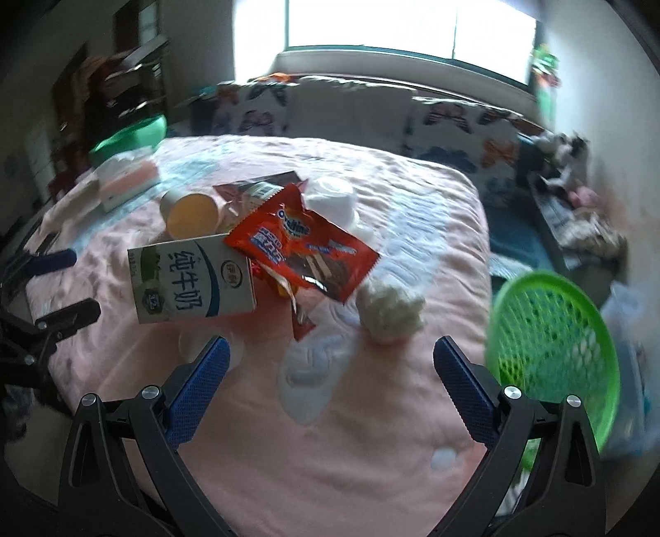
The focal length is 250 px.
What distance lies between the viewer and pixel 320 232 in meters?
0.218

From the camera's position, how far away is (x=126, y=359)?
0.594 feet

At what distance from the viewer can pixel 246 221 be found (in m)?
0.186

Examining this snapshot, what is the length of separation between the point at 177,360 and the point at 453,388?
0.725ft

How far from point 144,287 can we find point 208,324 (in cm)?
7.4

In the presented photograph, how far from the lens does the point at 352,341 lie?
0.218 metres

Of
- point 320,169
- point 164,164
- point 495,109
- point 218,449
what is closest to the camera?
point 218,449

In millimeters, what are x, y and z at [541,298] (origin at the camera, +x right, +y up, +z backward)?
(299, -46, -269)

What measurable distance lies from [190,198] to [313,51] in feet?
6.520

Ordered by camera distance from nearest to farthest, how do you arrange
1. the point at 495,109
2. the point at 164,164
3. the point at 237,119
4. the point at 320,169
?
the point at 320,169
the point at 164,164
the point at 495,109
the point at 237,119

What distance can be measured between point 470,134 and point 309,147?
2.664 feet

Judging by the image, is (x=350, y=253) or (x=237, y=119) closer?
(x=350, y=253)

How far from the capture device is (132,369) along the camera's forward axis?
0.576 ft

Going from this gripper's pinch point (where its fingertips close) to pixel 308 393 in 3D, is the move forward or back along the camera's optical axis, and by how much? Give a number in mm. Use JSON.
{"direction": "forward", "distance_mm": 55}

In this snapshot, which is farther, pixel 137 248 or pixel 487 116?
pixel 487 116

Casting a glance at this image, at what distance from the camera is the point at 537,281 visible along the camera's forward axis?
25.7 centimetres

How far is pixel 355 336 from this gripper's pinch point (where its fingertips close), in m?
0.099

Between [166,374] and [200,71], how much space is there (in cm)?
197.9

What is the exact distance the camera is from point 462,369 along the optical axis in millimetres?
81

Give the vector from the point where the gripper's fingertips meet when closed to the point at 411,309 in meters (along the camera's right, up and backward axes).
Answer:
(0.060, 0.004, -0.057)

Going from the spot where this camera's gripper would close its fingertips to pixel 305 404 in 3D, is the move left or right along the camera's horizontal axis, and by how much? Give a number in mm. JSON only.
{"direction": "left", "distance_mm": 22}

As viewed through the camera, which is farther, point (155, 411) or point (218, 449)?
point (218, 449)

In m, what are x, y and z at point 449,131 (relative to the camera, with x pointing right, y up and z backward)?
(0.516, 0.590, -0.919)

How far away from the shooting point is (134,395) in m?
0.158

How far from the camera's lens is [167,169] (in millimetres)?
501

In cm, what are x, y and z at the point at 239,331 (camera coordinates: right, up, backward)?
(-8.6, -6.0, -21.9)

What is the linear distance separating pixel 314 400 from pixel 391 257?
0.182m
